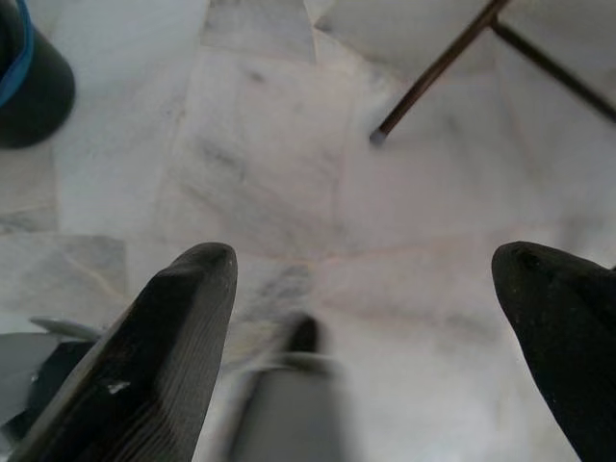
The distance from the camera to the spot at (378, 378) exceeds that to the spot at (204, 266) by 57.5 centimeters.
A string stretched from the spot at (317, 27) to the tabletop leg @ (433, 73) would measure 26.3 centimeters.
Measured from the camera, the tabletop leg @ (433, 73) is 63.2 centimeters away.
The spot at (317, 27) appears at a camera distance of 76.1 centimeters.
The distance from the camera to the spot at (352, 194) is 71.3 centimeters.
